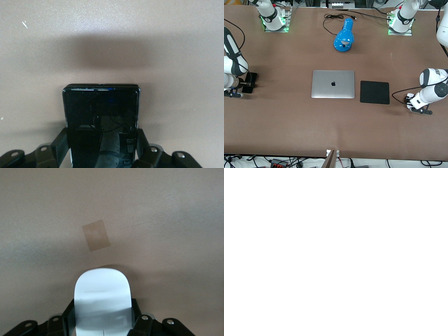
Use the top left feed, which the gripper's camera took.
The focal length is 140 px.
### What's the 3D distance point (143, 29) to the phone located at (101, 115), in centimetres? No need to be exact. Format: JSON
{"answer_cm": 9}

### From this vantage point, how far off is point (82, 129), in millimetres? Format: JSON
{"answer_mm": 135}

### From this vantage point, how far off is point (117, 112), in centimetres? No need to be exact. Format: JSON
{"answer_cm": 13}

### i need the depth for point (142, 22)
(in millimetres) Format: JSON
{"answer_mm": 114}

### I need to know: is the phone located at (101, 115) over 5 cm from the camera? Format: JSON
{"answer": true}

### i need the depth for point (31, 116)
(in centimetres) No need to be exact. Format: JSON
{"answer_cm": 14}

